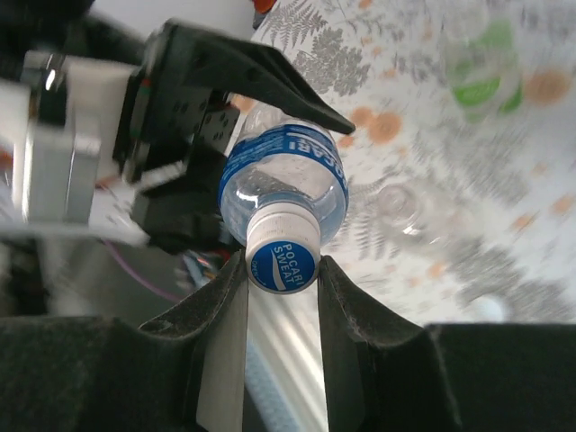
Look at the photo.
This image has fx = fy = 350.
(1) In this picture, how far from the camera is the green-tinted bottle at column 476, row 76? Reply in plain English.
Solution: I'd say 0.325 m.
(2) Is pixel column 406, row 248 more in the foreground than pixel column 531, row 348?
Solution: No
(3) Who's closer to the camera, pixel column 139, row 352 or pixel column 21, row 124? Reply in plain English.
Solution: Looks like pixel column 139, row 352.
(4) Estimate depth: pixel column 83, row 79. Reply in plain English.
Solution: Close to 0.146 m.
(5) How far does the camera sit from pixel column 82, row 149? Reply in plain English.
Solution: The depth is 0.131 m.
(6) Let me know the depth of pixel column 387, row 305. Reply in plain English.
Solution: It's roughly 0.410 m from the lens.
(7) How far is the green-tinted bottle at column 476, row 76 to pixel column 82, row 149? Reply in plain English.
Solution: ~0.334 m
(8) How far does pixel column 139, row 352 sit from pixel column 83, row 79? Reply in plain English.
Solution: roughly 0.146 m
